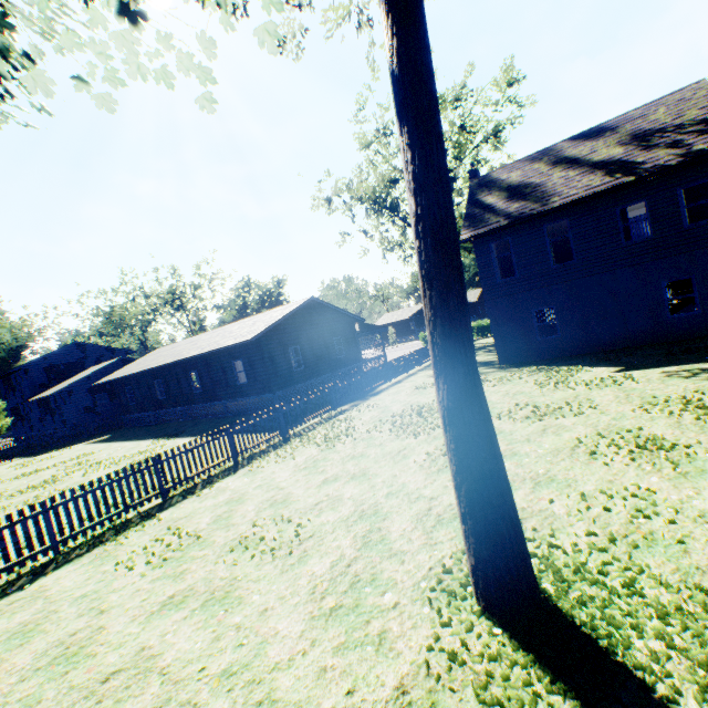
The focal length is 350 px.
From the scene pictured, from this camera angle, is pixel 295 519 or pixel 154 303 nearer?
pixel 295 519

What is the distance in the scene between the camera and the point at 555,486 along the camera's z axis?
6.04 meters

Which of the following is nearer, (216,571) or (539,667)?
(539,667)

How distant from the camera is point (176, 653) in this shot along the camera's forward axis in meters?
4.33

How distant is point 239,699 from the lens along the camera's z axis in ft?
11.6

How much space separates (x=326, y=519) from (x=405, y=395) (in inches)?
418

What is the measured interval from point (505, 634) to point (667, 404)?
787 cm

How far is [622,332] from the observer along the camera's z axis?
15898 millimetres

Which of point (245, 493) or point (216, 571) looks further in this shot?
point (245, 493)

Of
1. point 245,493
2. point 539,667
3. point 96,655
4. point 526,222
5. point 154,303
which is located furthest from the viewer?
point 154,303

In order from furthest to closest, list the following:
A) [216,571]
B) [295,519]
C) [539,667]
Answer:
[295,519]
[216,571]
[539,667]

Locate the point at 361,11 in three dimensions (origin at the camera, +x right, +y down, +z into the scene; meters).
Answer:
(0.15, -6.96, 7.20)

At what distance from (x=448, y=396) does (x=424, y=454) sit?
563 cm

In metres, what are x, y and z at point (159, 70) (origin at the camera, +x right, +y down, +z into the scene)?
(-4.46, -6.51, 8.12)

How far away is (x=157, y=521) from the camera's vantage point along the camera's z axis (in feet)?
28.2

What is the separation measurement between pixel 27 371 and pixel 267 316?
31847 mm

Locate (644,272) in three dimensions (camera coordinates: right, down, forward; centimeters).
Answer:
(1243, -348, 1516)

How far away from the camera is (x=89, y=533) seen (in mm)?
8852

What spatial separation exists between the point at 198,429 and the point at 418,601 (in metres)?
19.8

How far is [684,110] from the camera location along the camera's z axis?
1595cm

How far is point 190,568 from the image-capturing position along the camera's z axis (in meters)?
6.17

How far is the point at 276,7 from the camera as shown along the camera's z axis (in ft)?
27.0

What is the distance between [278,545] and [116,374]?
31.7m
